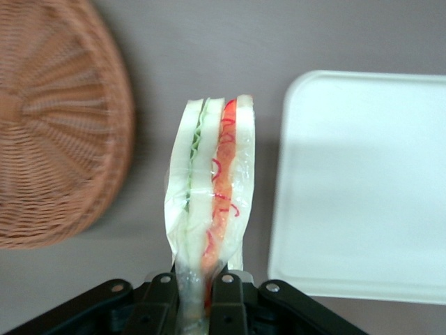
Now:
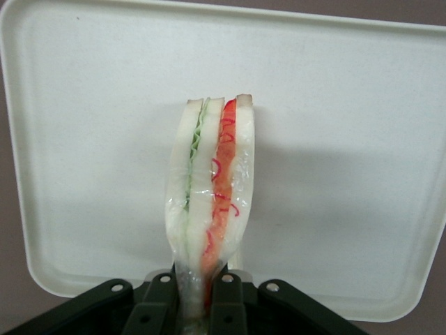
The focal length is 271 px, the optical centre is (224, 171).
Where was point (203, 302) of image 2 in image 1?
moved
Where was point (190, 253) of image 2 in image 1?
moved
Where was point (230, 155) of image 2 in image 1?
moved
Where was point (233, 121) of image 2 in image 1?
moved
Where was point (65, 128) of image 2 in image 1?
[311, 165]
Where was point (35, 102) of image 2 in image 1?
[292, 146]
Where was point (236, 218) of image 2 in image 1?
moved
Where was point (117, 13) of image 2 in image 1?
[369, 81]
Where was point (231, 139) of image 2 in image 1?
moved
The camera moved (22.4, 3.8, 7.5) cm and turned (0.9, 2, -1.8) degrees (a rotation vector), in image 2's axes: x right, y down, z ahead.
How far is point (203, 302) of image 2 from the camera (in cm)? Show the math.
Same point in image 1: it moved, so can't triangulate
Depth by eye ~ 12.5 cm
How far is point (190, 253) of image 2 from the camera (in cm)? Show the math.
Same point in image 1: it moved, so can't triangulate
Depth by eye ~ 13.1 cm
